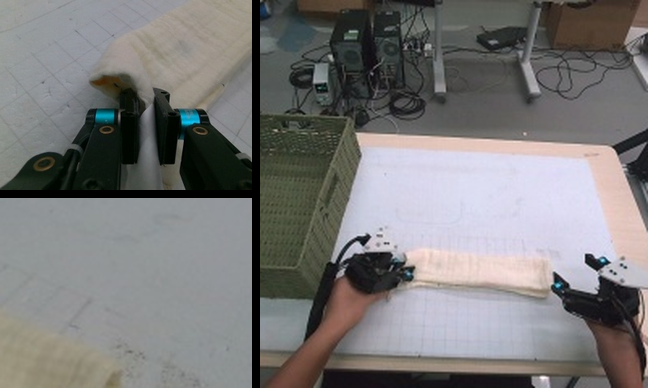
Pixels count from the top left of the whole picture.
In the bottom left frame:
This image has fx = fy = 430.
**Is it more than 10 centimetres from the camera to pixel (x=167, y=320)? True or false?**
true

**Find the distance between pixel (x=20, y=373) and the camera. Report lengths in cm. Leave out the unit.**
18.3

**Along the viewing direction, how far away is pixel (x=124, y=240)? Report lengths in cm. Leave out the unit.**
28.9

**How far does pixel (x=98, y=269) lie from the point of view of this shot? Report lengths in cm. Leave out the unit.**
26.0

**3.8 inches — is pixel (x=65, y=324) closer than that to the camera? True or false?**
false

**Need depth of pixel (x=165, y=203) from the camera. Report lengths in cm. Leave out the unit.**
33.5

